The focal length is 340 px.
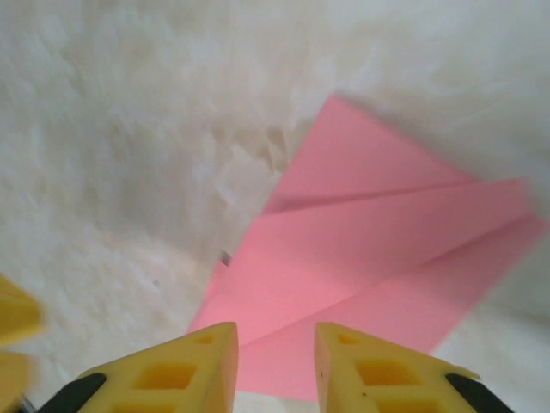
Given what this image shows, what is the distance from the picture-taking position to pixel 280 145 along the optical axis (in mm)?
161

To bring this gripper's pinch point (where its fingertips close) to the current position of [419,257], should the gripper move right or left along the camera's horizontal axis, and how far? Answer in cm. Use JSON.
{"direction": "right", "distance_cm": 5.5}

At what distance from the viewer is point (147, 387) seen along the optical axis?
67 mm

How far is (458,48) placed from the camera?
0.398ft

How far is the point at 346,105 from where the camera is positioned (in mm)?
143

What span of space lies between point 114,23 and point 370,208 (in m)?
0.216

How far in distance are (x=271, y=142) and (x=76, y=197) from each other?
17.9 centimetres

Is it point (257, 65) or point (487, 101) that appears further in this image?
point (257, 65)

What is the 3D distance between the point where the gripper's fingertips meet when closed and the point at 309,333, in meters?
0.066

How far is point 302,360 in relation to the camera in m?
0.156

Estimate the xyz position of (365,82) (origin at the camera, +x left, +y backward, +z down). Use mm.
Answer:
(-37, -139, -53)

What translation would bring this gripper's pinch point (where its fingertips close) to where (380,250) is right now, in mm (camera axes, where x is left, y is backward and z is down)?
(-42, -43, -19)

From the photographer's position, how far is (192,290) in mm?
193

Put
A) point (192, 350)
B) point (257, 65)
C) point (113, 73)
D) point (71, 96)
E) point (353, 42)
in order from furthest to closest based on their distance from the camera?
1. point (71, 96)
2. point (113, 73)
3. point (257, 65)
4. point (353, 42)
5. point (192, 350)

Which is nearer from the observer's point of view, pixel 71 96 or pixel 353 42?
pixel 353 42

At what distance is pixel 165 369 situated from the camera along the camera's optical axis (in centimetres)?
7.0

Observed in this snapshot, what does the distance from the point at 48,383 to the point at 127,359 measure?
0.958 feet

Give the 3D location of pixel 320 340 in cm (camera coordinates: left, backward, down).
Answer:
(-1.1, -8.2, 3.2)

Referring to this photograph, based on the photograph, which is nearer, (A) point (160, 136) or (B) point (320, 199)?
(B) point (320, 199)

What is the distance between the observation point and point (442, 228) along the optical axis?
0.409 feet

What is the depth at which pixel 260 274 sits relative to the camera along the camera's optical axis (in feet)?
0.549

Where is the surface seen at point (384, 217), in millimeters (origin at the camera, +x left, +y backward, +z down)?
(-44, -136, 3)

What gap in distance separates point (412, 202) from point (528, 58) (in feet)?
0.197

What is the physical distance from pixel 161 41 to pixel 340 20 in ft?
0.384

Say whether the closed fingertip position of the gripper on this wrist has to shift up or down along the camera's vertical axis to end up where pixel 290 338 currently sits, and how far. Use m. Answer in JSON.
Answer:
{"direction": "down", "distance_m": 0.025}

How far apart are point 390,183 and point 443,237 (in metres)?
0.028

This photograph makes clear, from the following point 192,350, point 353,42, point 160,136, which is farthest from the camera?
point 160,136
